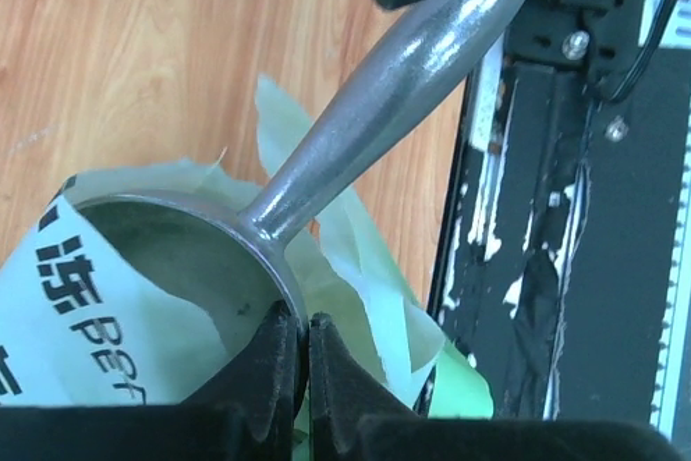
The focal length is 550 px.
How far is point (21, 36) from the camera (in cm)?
31.2
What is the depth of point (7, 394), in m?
0.13
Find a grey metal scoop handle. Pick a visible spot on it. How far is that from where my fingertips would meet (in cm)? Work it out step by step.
Where the fingertips would meet: at (304, 322), depth ≈ 14.9 cm
Grey metal scoop handle: at (442, 36), depth ≈ 11.1 cm
Forward = object depth - fingertip depth = 11.1 - 14.9 = -3.8 cm
Right of the fingertips ≈ 2.9 cm
Down from the fingertips ≈ -6.3 cm
Distance = √(forward² + right² + down²) = √((-3.8)² + 2.9² + (-6.3)²) = 7.9 cm
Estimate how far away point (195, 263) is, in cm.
13.6
